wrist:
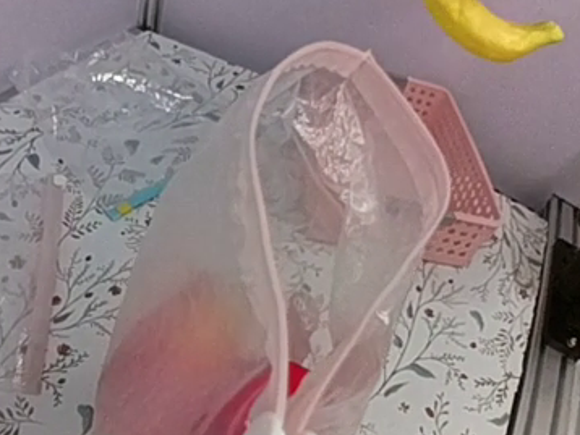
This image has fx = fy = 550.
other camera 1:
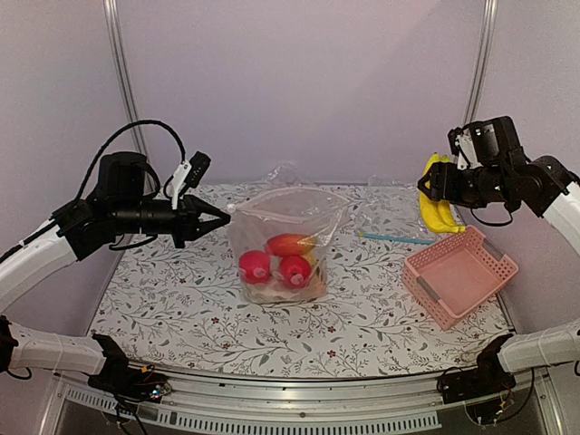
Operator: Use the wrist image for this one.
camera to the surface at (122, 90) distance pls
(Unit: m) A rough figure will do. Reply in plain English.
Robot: Close to 0.72 m.
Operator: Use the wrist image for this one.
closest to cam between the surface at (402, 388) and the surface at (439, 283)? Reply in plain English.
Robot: The surface at (402, 388), I think.
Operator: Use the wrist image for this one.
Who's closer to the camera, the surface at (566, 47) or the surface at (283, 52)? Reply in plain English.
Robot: the surface at (566, 47)
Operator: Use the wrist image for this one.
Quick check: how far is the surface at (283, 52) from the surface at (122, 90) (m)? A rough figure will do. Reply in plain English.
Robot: It comes to 0.28 m.
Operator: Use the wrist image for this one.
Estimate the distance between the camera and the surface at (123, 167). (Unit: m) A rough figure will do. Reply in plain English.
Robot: 0.60 m or so.
